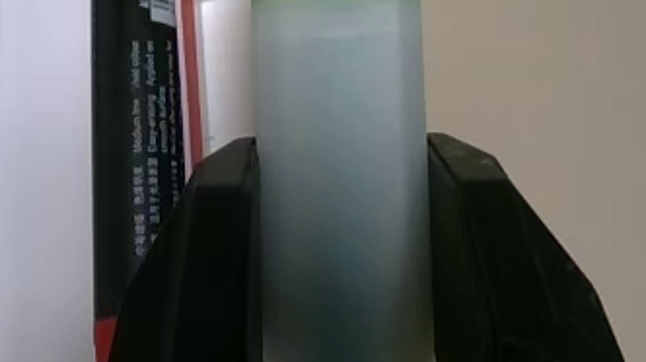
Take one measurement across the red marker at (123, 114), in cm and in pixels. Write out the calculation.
Actual span ≈ 1.7 cm
Opposite edges: (91, 115), (179, 113)
Apparent span = √((179 - 91)² + (115 - 113)²) = 88 px
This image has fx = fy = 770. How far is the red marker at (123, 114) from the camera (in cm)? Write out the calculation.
Distance = focal length · actual span / apparent span = 770 · 1.7 / 88 = 14.9 cm
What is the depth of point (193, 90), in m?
0.15
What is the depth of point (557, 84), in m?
0.15
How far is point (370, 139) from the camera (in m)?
0.11
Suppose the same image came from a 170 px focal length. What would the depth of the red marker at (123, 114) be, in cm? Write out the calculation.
Distance = focal length · actual span / apparent span = 170 · 1.7 / 88 = 3.3 cm
